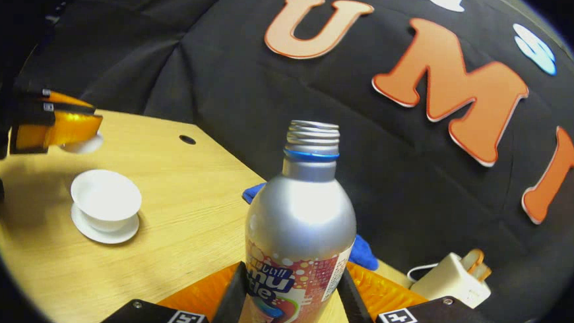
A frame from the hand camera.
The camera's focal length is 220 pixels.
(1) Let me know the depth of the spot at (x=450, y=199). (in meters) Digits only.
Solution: 0.352
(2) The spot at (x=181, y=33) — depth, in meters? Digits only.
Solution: 0.546
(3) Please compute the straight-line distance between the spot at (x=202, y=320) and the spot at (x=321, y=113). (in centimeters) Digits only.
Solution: 48.6
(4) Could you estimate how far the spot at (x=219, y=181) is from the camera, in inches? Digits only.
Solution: 18.1
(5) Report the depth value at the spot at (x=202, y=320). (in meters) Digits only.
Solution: 0.062
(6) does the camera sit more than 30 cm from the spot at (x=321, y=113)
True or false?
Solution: true
